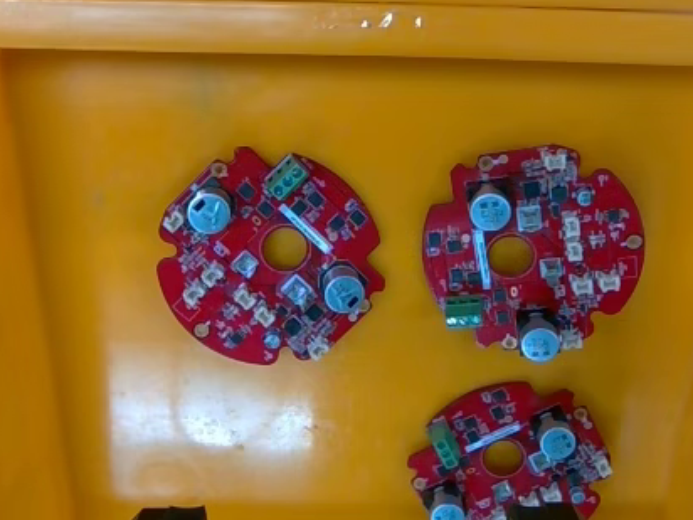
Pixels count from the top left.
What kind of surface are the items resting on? They are lying on the smooth, shiny floor of a yellow bin.
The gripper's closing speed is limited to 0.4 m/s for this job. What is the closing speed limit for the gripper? 0.4 m/s
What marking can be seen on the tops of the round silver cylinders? Their light tops have dark printed markings on them.
Any idea how wide the round red circuit boards near (269, 256) is in mm? Roughly is fine. 92 mm
Give the depth of the round red circuit boards near (269, 256) relative to the camera. Measure in mm. Roughly is fine. 281 mm
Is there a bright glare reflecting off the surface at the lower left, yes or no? Yes
Please tell me the depth of the yellow bin near (177, 450) as seen from the camera. Measure in mm. Roughly is fine. 320 mm
